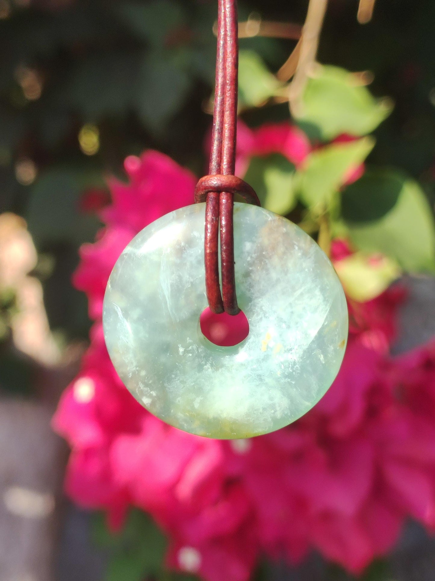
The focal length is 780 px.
Q: What's the camera's distance to the doubled cord loop located at (225, 186)? Roughly is fine. Tell me briefly.
A: About 0.09 metres.
Q: Which one is more in the foreground, the donut pendant located at (204, 367) or the spot at pixel (226, 454)? Answer in a sentence.
A: The donut pendant located at (204, 367) is closer.
Q: Tell me: the spot at pixel (276, 272) or the spot at pixel (344, 424), which is nearer the camera? Answer in a sentence.
A: The spot at pixel (276, 272) is closer.
